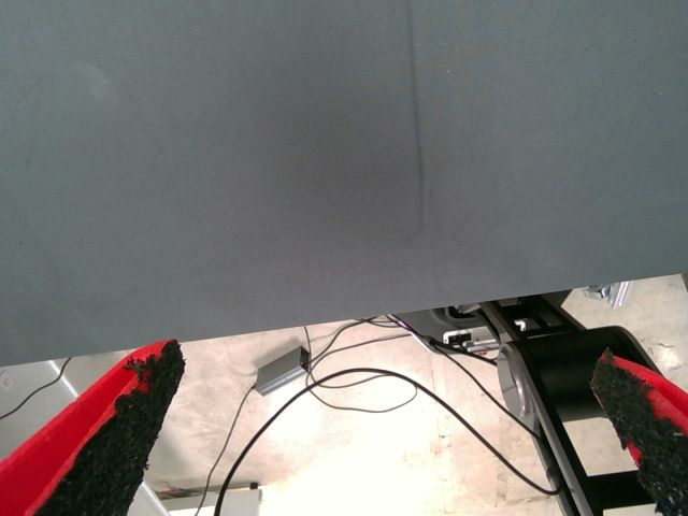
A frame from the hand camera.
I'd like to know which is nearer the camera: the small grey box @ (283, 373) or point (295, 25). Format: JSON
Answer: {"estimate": "point (295, 25)"}
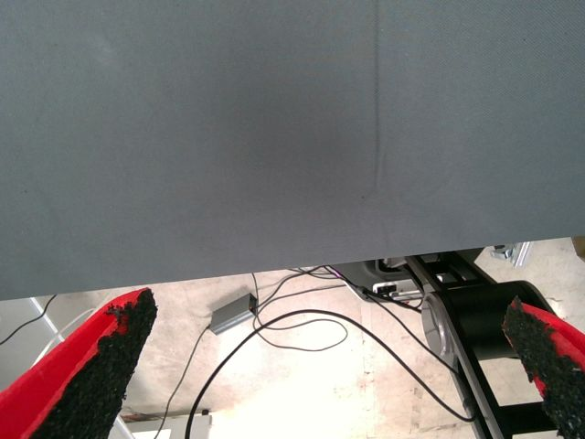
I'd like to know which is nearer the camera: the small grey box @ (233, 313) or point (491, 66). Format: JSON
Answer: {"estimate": "point (491, 66)"}
